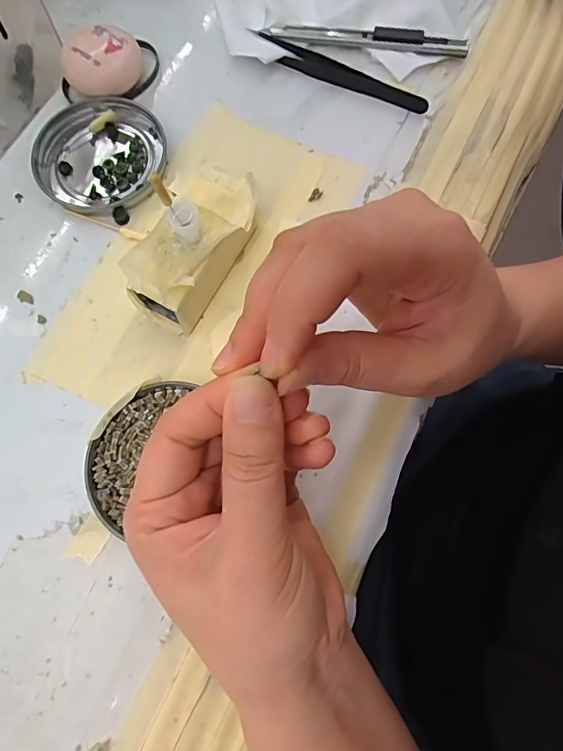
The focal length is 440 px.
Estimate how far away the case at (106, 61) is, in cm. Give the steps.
Edges: (60, 60), (142, 59)
Actual size ≈ 5.2 cm
Apparent size = √((142 − 60)² + (60 − 59)²) = 82 px
Distance from the camera = focal length × actual size / apparent size = 440 × 5.2 / 82 = 27.9 cm
